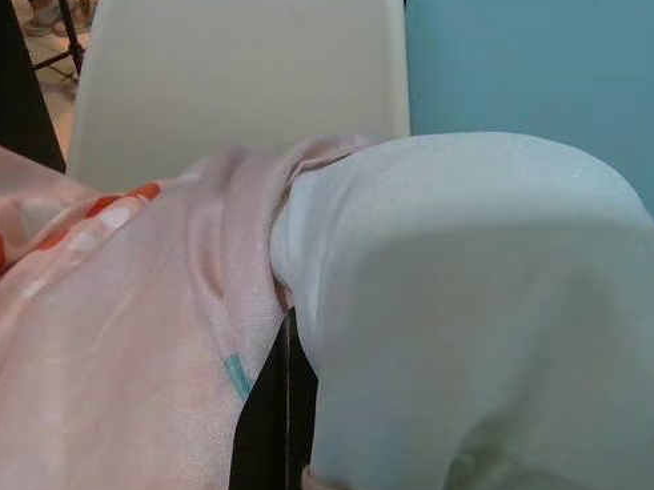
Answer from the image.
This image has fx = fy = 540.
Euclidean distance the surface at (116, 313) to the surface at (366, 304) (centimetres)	8.4
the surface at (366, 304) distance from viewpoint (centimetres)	6.2
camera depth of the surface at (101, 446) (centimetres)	10.0
